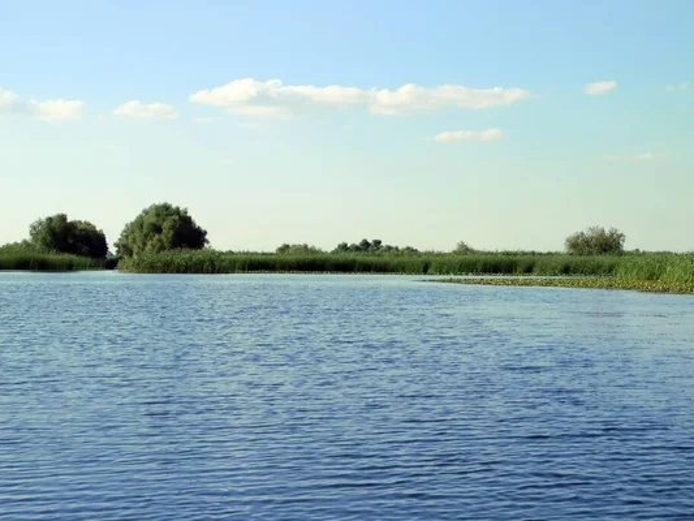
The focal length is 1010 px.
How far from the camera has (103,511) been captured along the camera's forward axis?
1049cm

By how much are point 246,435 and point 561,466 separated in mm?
4500

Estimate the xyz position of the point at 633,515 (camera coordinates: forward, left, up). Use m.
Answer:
(10.59, -3.01, -2.68)

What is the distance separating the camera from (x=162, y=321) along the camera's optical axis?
37004 mm

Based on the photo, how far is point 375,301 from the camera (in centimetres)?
5131

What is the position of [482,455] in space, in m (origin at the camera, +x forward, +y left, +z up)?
(13.17, -1.77, -2.55)

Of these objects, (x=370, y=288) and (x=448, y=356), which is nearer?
(x=448, y=356)

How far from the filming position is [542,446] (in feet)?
45.2

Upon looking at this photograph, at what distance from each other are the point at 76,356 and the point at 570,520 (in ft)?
55.1

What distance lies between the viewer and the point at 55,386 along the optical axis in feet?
63.2

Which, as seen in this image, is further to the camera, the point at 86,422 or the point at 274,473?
the point at 86,422

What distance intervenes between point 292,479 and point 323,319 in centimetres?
2593

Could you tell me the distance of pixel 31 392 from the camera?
60.4 feet

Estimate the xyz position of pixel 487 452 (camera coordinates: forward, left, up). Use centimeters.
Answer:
(1333, -186, -254)

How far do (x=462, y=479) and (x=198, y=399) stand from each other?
704 centimetres

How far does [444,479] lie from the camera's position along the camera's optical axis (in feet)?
39.0

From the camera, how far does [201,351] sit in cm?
2611

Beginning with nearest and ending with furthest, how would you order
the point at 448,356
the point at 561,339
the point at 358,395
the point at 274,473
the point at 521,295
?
1. the point at 274,473
2. the point at 358,395
3. the point at 448,356
4. the point at 561,339
5. the point at 521,295

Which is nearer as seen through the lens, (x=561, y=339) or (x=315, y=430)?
(x=315, y=430)

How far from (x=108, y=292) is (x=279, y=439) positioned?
48877mm

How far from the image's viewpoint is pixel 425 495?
11.2m

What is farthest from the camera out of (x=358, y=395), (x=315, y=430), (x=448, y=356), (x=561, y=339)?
(x=561, y=339)

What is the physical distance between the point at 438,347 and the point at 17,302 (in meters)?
28.6
